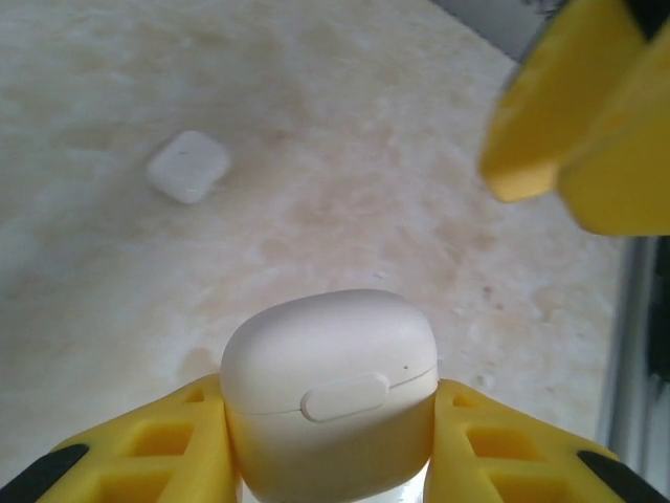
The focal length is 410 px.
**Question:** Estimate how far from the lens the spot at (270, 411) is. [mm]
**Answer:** It's roughly 74 millimeters from the lens.

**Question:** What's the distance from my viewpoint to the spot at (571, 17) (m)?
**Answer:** Somewhere near 0.115 meters.

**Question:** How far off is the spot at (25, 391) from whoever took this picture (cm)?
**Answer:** It's about 22.2 centimeters away.

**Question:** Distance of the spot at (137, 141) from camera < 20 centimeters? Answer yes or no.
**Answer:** No

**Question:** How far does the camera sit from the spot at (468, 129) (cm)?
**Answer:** 46.6 centimeters or so.

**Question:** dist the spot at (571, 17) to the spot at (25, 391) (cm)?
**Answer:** Roughly 29.3 centimeters in a straight line.

